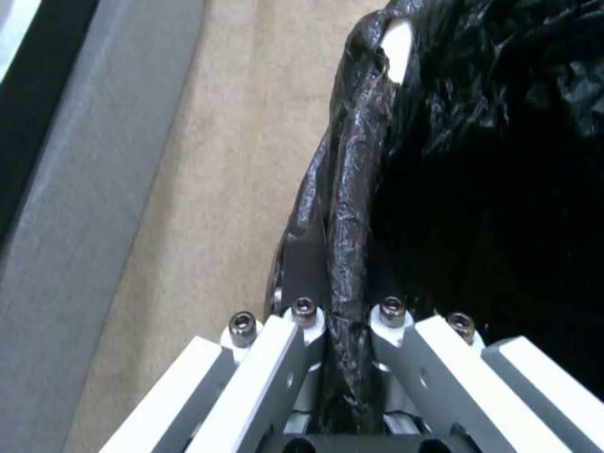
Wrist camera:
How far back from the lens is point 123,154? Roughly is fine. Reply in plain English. From where the picture was taken, point 123,154 is about 18 in away.
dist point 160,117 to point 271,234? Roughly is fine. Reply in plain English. Measured point to point, point 160,117 and point 271,234 are 11 in apart.
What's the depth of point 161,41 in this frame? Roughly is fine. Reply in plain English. Point 161,41 sits 21 in from the camera.
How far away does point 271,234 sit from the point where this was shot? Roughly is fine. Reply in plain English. The range from the camera to point 271,234 is 19 in.
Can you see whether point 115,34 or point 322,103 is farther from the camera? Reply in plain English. From the camera's viewpoint, the farther of point 115,34 and point 322,103 is point 322,103.
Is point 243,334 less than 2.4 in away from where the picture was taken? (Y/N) N
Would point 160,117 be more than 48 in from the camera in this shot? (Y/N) N
